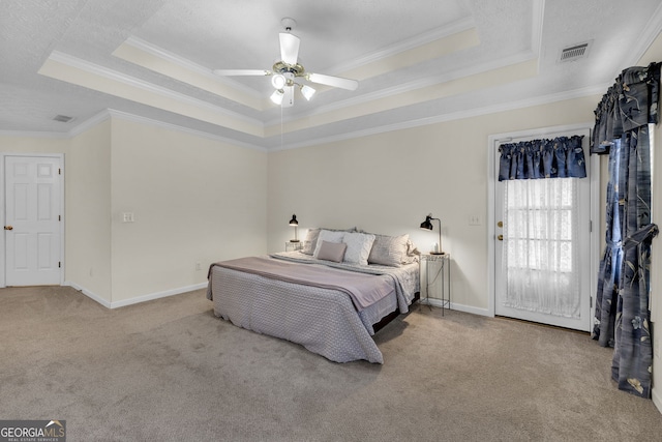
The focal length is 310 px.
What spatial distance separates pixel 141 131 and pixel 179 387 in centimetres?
321

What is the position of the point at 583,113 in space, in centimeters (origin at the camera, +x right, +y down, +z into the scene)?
(245, -104, 299)

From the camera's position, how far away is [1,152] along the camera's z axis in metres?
4.68

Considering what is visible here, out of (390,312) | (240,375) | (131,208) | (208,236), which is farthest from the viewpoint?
(208,236)

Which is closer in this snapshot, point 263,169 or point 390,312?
point 390,312

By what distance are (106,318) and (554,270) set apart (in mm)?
4804

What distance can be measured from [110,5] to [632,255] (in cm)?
397

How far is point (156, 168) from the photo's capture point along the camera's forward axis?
4105mm

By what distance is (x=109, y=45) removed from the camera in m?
2.62

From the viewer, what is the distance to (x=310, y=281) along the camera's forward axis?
2768 mm

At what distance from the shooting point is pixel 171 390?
2.08 metres

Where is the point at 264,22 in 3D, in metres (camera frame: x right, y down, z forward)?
(-0.56, -1.67, 2.60)

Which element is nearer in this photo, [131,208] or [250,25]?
[250,25]

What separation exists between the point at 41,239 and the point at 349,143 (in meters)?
5.02

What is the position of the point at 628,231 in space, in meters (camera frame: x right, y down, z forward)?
(2.04, 0.07, 2.12)

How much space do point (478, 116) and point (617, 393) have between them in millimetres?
2788

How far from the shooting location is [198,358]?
2.52 m

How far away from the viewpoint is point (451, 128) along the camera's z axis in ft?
12.2

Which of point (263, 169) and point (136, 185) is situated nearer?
point (136, 185)

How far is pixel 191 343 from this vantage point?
9.21 feet

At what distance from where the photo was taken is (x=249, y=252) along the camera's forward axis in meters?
5.38

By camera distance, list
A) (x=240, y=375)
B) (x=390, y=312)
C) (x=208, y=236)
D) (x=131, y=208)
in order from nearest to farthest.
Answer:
1. (x=240, y=375)
2. (x=390, y=312)
3. (x=131, y=208)
4. (x=208, y=236)

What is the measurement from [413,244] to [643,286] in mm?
2216
